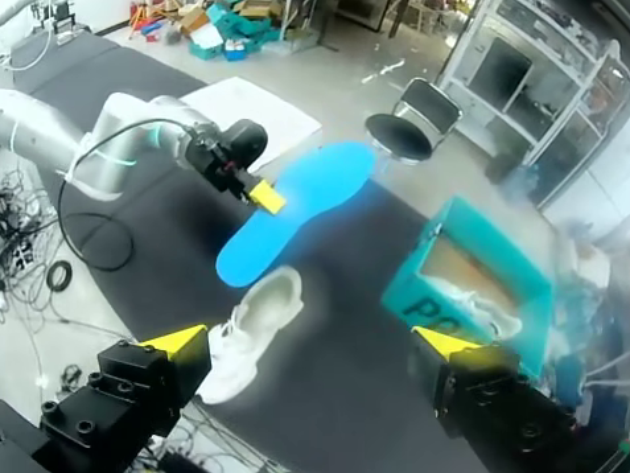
Prompt: what depth is pixel (305, 296) at
1: 57.0cm 2: 104.7cm
Response: 1

Prompt: what depth is pixel (272, 25) at
1: 384.2cm 2: 268.2cm
Response: 2

Prompt: what depth is pixel (115, 332) at
1: 51.8cm 2: 102.3cm 3: 26.3cm
Response: 2

Prompt: what depth is pixel (394, 312) at
1: 58.7cm 2: 90.0cm
Response: 1

Prompt: what depth is pixel (304, 23) at
1: 1086.7cm 2: 548.8cm 3: 277.1cm 4: 2151.9cm
Response: 3

Prompt: what depth is pixel (349, 78) at
1: 273.6cm 2: 593.0cm 3: 185.8cm 4: 402.8cm
Response: 1

Prompt: 90cm: is pixel (379, 441) farther than that from the camera?
1: Yes 2: No
Response: 2

Prompt: What's the distance between pixel (305, 296) and pixel (304, 23)?
1: 168.2cm 2: 357.3cm 3: 79.2cm 4: 759.2cm
Response: 2

